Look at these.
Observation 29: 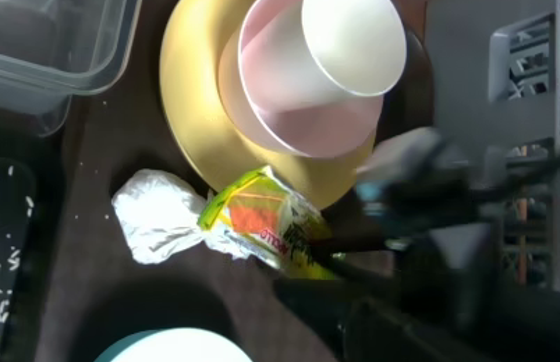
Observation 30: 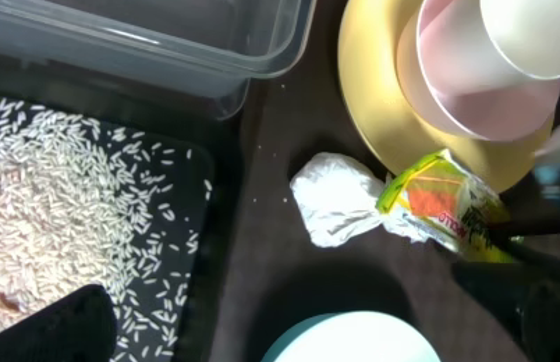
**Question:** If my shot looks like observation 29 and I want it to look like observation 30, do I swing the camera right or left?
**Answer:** Left.

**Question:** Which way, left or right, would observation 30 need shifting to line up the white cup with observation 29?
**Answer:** Left.

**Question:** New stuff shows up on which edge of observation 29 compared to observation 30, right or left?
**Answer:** Right.

